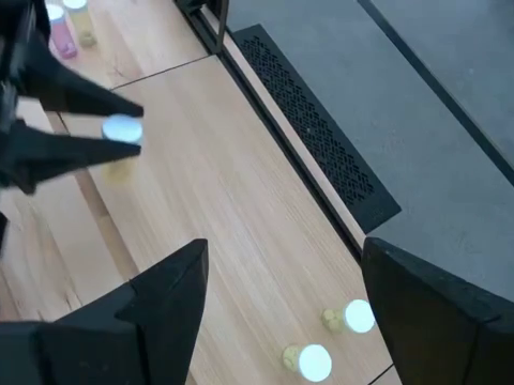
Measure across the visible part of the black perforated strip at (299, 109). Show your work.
True size ≈ 59.8 cm
Edges: (240, 30), (384, 222)
Size in the image = √((384 − 240)² + (222 − 30)²) = 240 px
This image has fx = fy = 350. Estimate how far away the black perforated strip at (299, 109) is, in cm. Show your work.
Distance = focal length × true size / size in the image = 350 × 59.8 / 240 = 87.2 cm
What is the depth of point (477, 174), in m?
1.600
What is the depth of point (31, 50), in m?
0.215
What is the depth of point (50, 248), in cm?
36.3
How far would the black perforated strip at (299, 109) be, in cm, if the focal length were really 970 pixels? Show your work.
Distance = focal length × true size / size in the image = 970 × 59.8 / 240 = 241.7 cm
